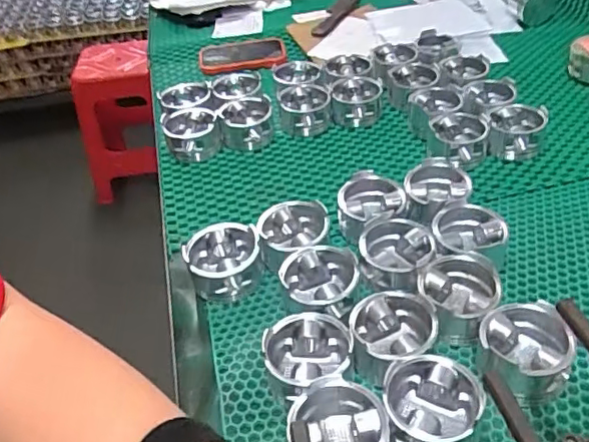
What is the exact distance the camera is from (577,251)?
642 mm

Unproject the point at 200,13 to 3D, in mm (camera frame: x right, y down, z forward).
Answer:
(-196, -435, 1192)

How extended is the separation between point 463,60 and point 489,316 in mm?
564

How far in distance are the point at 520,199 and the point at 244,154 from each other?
15.19 inches

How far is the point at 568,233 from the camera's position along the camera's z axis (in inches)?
26.28

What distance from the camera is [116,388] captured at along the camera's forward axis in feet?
0.911

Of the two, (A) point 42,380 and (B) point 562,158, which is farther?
(B) point 562,158

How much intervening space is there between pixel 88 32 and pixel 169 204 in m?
1.775

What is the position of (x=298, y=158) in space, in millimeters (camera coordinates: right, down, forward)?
(5, -91, 833)

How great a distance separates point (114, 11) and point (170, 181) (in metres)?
1.697

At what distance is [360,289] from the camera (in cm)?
62.0

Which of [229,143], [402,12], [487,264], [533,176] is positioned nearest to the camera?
[487,264]

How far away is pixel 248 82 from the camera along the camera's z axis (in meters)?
0.903

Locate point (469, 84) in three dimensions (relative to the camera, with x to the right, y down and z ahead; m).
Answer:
(0.270, -0.210, 0.863)

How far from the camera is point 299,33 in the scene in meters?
1.105

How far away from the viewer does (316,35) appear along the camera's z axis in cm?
110.1

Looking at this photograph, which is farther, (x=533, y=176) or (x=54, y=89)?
(x=54, y=89)

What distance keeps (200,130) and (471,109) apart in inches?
15.55

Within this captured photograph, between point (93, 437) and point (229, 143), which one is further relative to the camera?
point (229, 143)

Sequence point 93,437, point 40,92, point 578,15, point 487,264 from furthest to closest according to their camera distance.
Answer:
point 40,92
point 578,15
point 487,264
point 93,437

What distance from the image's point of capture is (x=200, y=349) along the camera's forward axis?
1.945 ft

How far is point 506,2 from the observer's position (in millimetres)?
1149

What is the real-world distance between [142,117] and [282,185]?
1.546m
